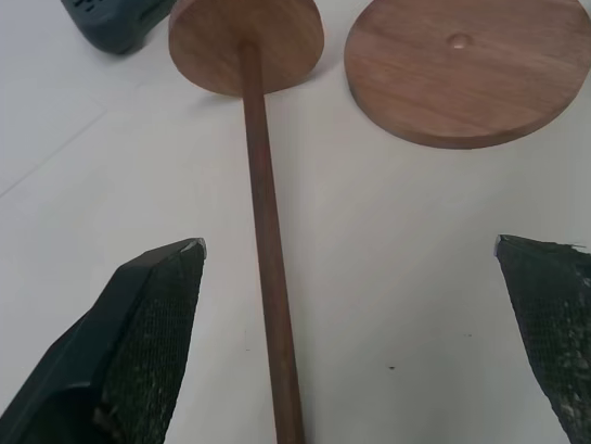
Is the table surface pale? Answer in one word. Yes
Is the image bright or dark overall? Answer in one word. Bright
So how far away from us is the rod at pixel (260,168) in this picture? 22.1 centimeters
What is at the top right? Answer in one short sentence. It is a flat, round wooden disc.
